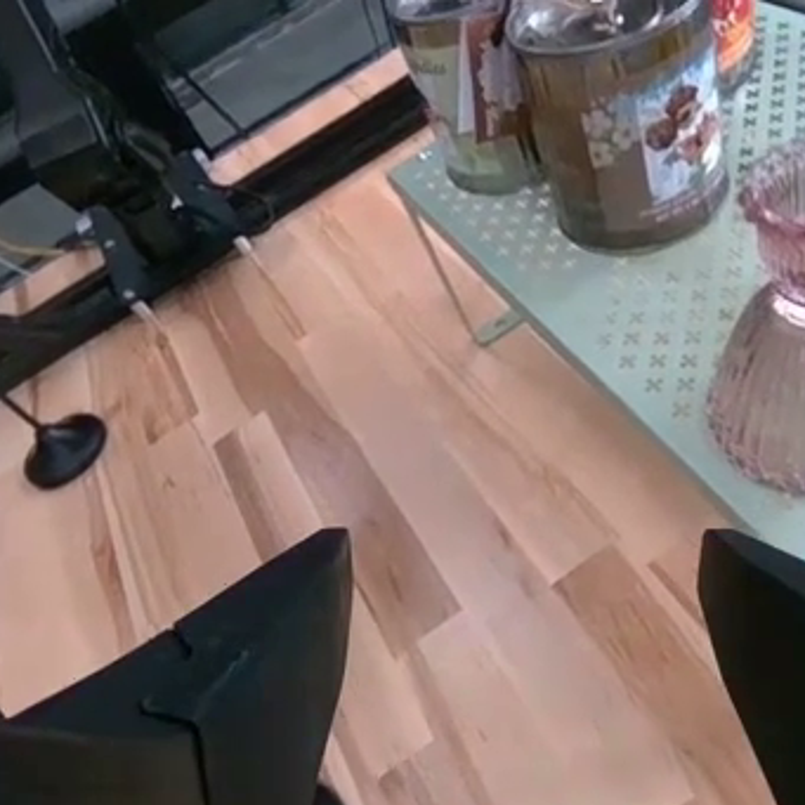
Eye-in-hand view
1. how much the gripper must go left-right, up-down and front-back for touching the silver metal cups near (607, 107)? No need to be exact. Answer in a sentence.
From the current fingertip position, the silver metal cups near (607, 107) are reached by moving 4 centimetres right, 7 centimetres up and 20 centimetres forward.
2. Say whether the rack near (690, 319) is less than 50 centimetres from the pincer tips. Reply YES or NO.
YES
